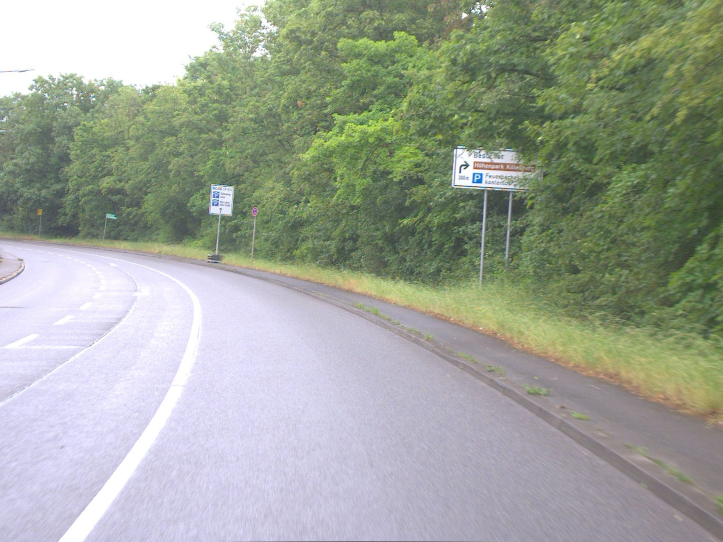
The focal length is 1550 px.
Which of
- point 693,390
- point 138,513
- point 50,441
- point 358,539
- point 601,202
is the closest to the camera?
point 358,539

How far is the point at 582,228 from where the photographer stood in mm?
27335

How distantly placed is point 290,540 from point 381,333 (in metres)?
17.6

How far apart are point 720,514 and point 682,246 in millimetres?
14188

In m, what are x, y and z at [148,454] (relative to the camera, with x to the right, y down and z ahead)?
(-1.54, 1.32, 11.17)

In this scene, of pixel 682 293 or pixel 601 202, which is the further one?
pixel 601 202

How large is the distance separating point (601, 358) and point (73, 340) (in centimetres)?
898

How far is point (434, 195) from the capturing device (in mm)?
41770

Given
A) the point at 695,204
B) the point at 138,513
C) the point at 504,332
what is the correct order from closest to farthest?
the point at 138,513
the point at 695,204
the point at 504,332

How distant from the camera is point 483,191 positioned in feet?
131

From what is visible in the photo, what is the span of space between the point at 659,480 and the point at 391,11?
4348cm

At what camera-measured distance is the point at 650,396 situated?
49.5 feet

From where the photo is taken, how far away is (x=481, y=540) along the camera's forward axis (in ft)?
26.6

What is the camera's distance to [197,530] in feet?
27.4

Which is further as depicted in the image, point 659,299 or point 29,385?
point 659,299

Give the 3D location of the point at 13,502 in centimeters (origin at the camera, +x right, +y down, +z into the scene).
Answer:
(-204, 135, 909)

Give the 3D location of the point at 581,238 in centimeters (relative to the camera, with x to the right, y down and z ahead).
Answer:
(392, -58, 2766)

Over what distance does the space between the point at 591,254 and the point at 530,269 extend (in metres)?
5.58

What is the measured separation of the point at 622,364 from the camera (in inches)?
664

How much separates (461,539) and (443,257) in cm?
3617

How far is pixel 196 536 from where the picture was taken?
26.9ft

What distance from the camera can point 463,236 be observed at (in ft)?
136

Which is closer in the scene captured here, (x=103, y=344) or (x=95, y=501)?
(x=95, y=501)
